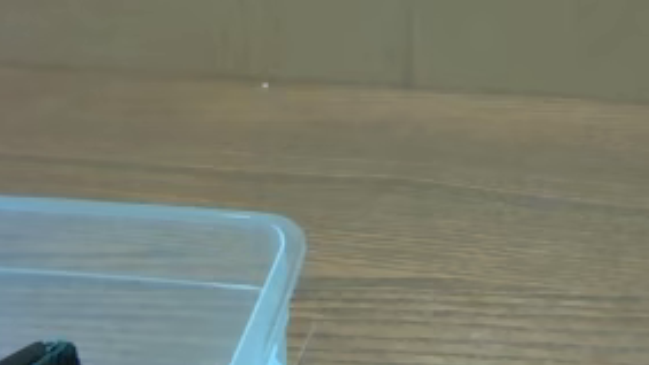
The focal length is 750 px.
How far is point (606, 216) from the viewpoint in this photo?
0.453 metres

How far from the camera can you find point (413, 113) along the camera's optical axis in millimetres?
601

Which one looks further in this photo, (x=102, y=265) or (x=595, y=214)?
(x=595, y=214)

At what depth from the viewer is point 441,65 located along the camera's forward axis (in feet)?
2.046

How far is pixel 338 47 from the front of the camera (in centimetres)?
64.1

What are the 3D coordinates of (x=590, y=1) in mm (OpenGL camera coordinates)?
(212, 144, -561)

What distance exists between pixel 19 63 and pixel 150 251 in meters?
0.495

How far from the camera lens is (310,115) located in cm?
60.8

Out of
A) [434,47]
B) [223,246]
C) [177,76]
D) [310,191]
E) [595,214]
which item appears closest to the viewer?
[223,246]

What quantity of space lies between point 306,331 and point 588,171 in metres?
0.238

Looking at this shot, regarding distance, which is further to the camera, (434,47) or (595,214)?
(434,47)

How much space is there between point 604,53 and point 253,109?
293 millimetres

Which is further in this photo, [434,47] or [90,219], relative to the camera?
[434,47]

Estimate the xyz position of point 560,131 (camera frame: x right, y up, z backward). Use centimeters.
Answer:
(18.3, 3.9, -55.6)

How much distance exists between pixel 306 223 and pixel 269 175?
2.81 inches

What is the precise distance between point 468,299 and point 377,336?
0.181ft

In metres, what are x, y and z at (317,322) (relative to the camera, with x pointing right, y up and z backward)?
(-0.002, -0.071, -0.393)

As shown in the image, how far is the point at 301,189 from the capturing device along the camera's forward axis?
1.667ft

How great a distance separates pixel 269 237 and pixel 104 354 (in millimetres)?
106

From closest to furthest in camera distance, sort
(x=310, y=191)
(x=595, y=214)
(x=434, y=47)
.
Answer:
(x=595, y=214) → (x=310, y=191) → (x=434, y=47)

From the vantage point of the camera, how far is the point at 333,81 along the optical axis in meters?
0.659

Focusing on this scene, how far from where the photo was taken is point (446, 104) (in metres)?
0.611

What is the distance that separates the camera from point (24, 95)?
679 millimetres
